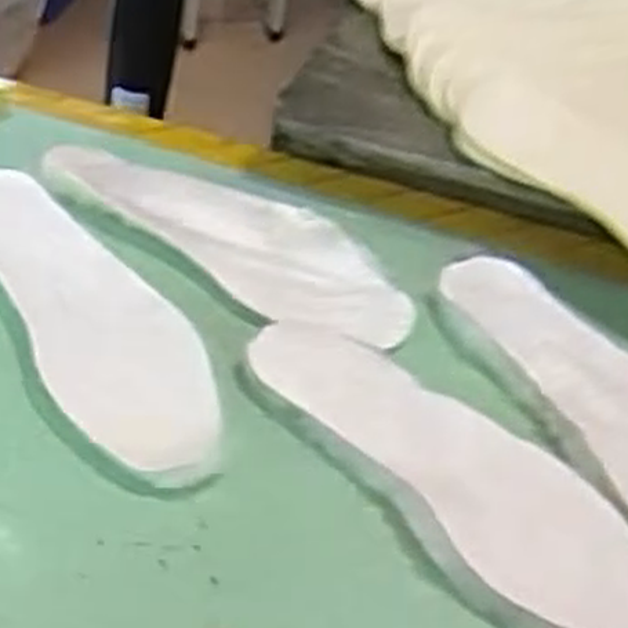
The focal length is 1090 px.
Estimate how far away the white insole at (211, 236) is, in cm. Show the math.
Endpoints: (53, 189), (406, 295)
Actual span ≈ 25.4 cm
Span in pixels = √((406 - 53)² + (295 - 189)²) = 369 px
Distance = focal length × actual span / span in pixels = 1090 × 25.4 / 369 = 75.0 cm
